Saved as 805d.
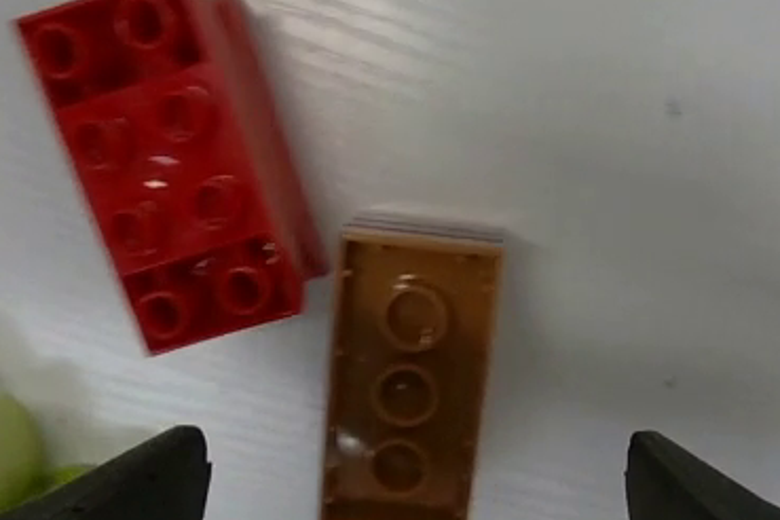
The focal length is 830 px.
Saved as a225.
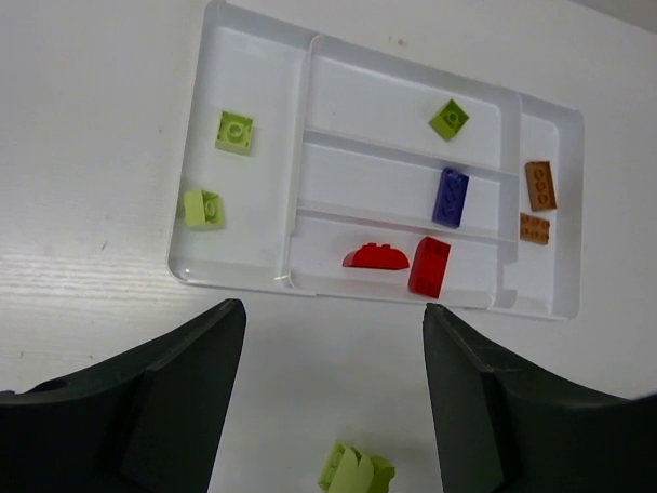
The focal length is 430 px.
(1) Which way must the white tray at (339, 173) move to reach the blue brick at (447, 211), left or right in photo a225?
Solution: Right.
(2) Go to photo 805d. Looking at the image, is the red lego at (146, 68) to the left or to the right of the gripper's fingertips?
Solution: Left.
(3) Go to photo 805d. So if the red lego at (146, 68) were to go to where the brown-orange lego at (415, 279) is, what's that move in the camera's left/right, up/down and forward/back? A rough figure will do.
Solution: 5 centimeters right; 4 centimeters down; 2 centimeters forward.
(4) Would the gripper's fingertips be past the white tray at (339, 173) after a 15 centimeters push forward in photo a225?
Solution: No.
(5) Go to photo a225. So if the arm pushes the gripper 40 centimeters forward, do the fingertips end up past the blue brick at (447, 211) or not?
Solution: Yes.
